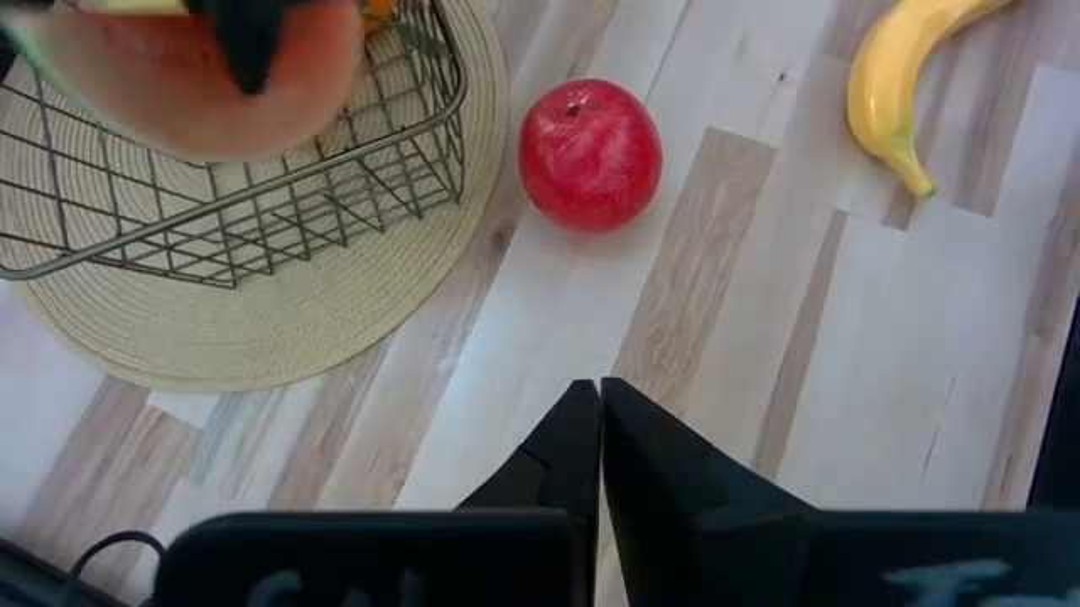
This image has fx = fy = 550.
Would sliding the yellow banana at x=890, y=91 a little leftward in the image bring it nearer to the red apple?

yes

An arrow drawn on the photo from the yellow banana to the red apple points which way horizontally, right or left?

left

